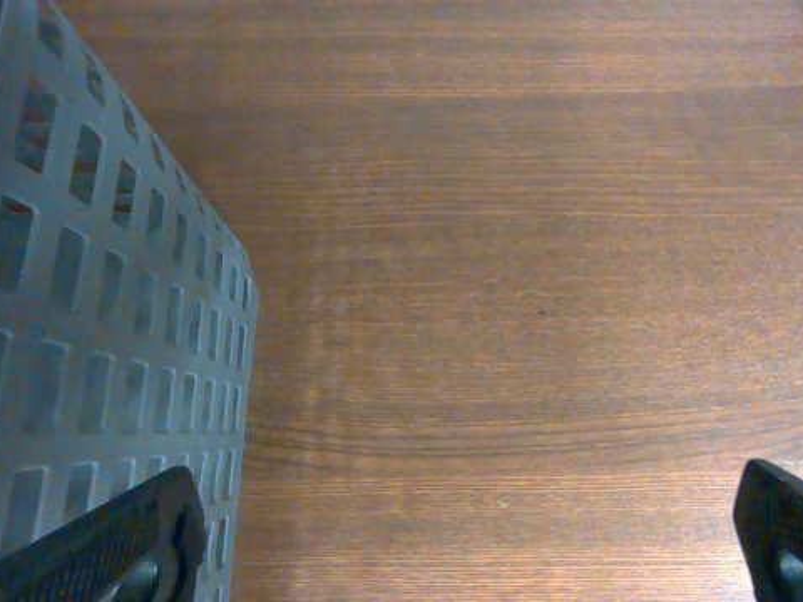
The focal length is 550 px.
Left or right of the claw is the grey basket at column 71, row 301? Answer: Left
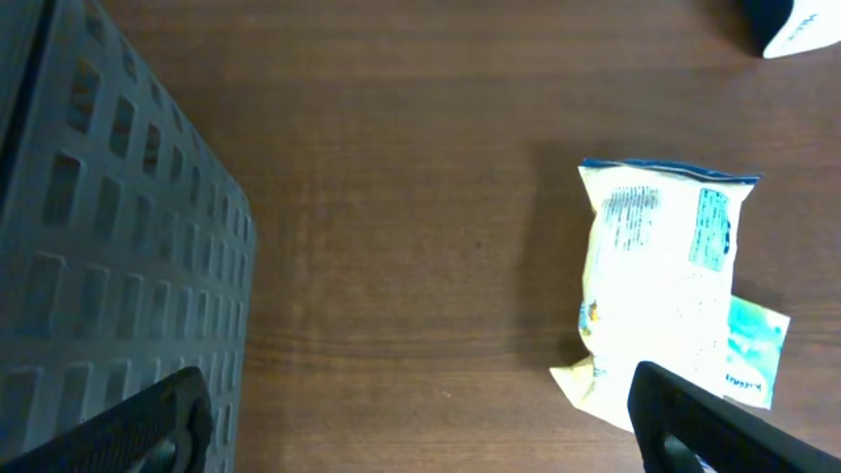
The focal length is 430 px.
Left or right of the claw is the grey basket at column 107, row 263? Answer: Left
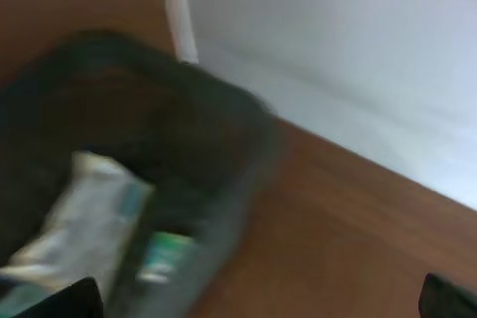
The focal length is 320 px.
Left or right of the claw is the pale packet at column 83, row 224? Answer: Left
